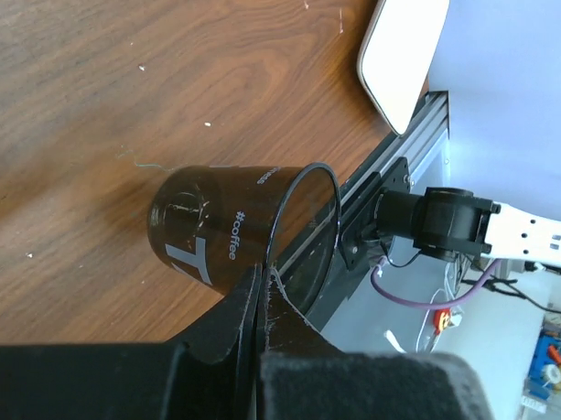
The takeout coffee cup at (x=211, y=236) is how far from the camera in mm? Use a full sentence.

As far as I can tell, the takeout coffee cup at (x=211, y=236) is 170 mm from the camera.

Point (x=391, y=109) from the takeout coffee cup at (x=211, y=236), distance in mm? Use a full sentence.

distance from point (x=391, y=109) to the takeout coffee cup at (x=211, y=236) is roughly 358 mm

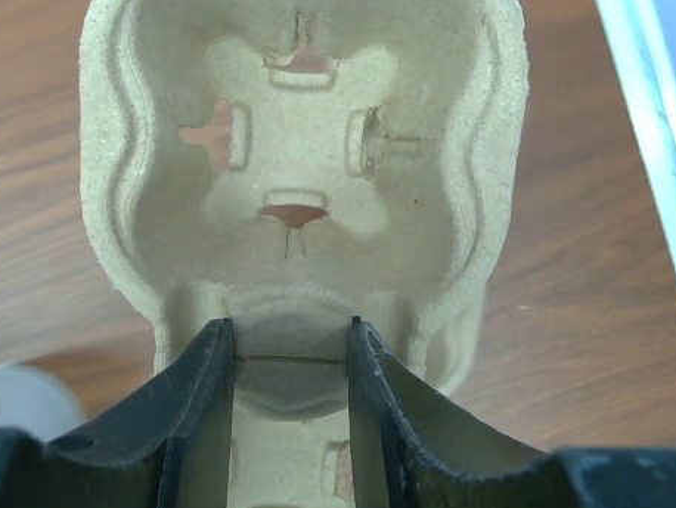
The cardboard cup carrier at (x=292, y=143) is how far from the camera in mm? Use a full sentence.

As far as I can tell, the cardboard cup carrier at (x=292, y=143) is 173 mm from the camera.

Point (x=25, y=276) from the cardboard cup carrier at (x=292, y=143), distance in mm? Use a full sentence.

distance from point (x=25, y=276) to the cardboard cup carrier at (x=292, y=143) is roughly 290 mm

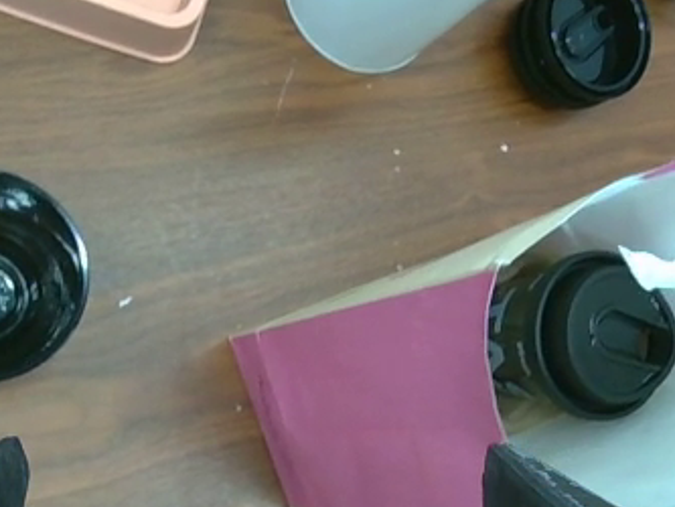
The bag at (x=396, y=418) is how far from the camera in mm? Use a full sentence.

As far as I can tell, the bag at (x=396, y=418) is 295 mm from the camera.

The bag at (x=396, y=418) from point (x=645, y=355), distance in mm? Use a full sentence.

distance from the bag at (x=396, y=418) to point (x=645, y=355) is roughly 181 mm

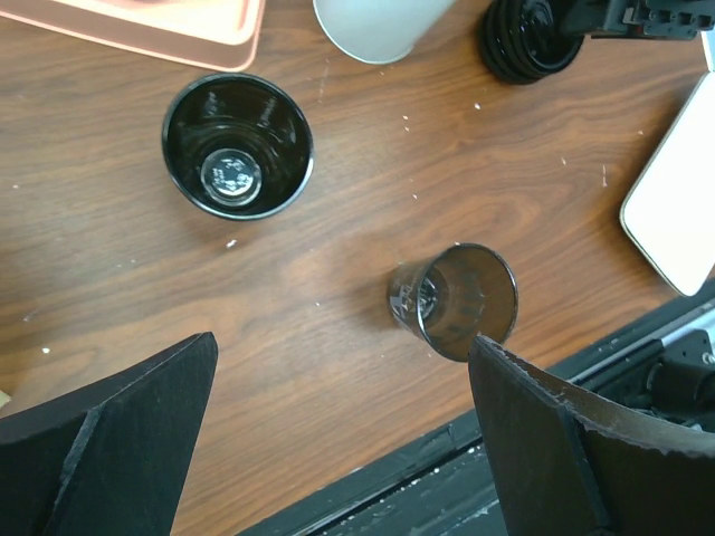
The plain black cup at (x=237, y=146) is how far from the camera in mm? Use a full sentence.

As far as I can tell, the plain black cup at (x=237, y=146) is 342 mm from the camera.

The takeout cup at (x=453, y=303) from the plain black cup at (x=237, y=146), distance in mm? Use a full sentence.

distance from the takeout cup at (x=453, y=303) to the plain black cup at (x=237, y=146) is roughly 230 mm

